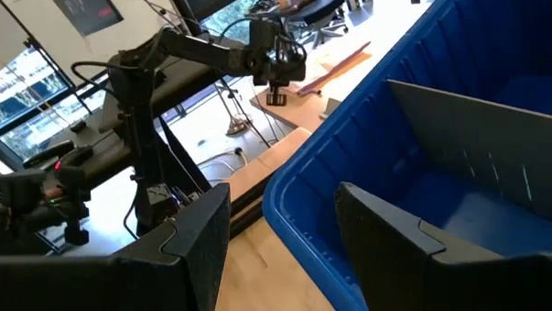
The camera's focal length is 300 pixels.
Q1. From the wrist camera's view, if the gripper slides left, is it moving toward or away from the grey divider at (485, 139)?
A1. away from

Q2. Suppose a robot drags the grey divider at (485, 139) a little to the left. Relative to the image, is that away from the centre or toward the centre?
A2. toward the centre

